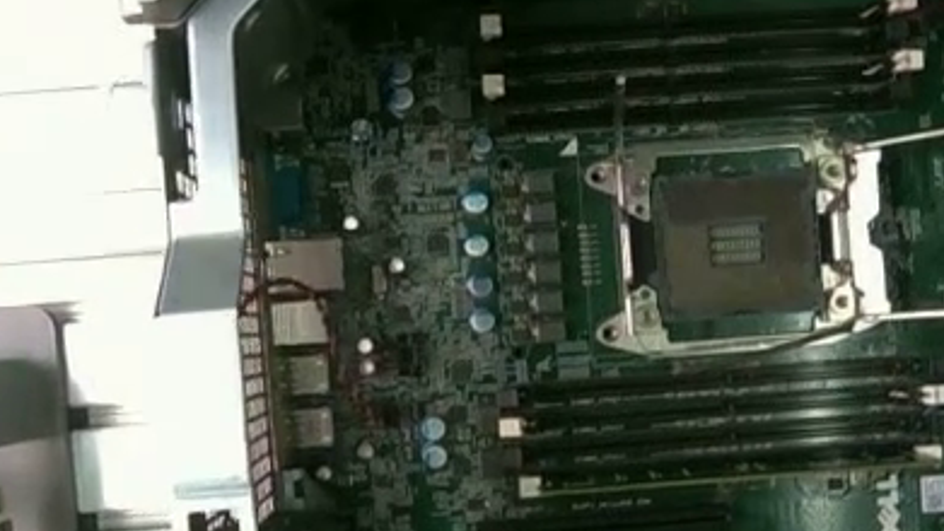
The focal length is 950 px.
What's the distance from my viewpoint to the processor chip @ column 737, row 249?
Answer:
~34 centimetres
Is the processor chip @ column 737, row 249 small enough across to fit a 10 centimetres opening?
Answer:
yes
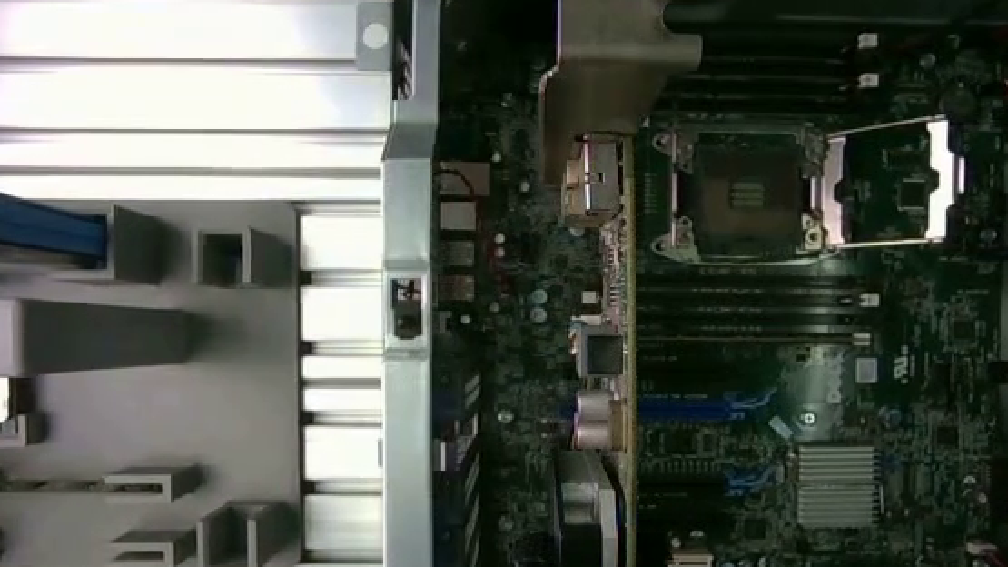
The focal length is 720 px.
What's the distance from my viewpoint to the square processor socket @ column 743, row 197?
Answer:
~39 centimetres
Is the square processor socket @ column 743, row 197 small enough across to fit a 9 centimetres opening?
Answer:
yes
